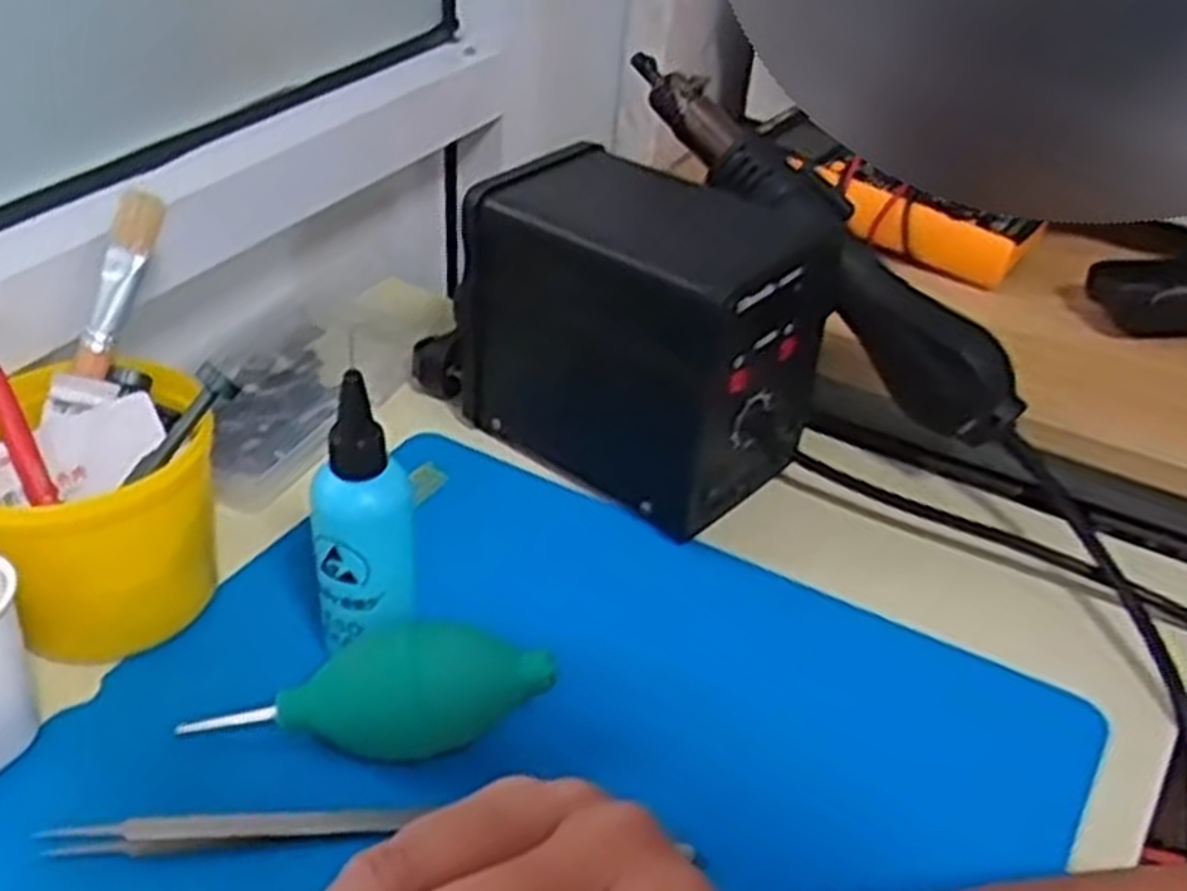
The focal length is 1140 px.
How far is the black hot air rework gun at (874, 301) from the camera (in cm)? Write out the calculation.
Edges: (633, 55), (1013, 435)
True size ≈ 26.2 cm
Size in the image = sqrt((1013 - 633)^2 + (435 - 55)^2) = 537 px
Depth = focal length * true size / size in the image = 1140 * 26.2 / 537 = 55.6 cm
